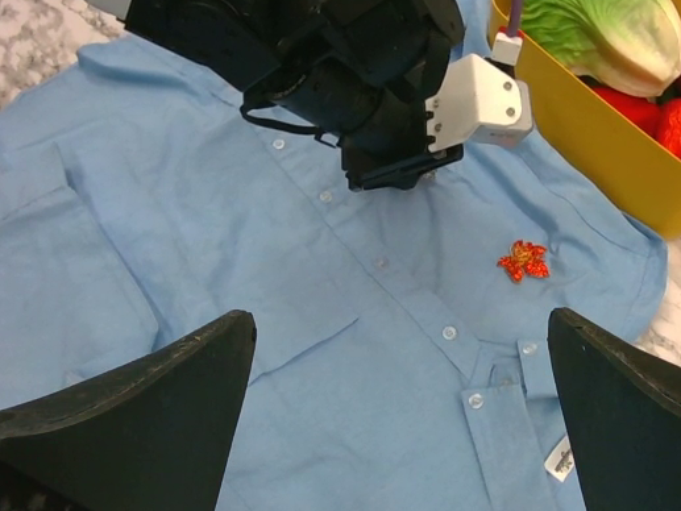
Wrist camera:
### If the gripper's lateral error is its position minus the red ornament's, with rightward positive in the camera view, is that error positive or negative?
negative

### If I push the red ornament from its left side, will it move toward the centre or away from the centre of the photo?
away from the centre

